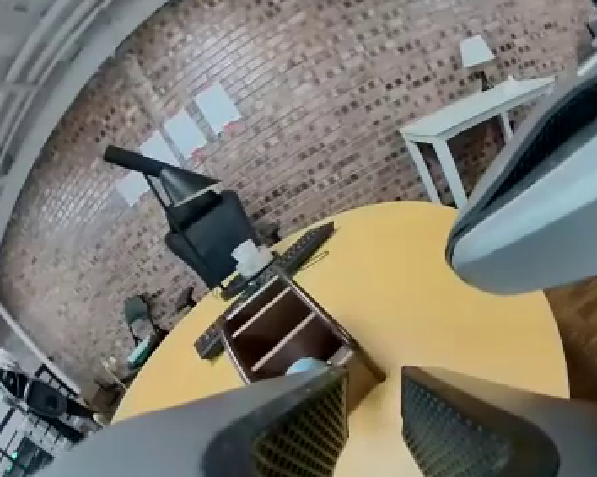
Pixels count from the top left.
(1) Along the viewing direction, how far away is the surface at column 351, row 327?
Solution: Approximately 0.34m
(2) how much further is the surface at column 139, row 327 than the surface at column 459, row 36 from the cam
Solution: Approximately 1.14m
(3) how about the surface at column 390, row 44, is it farther than 2.2m from the camera
Return a boolean.
Solution: False
(4) Check whether the distance from the camera to the surface at column 344, row 42 is below 0.89m. Return a boolean.
Solution: False
(5) Where along the depth axis is the surface at column 329, row 41, counting from the camera?
Solution: Approximately 1.41m
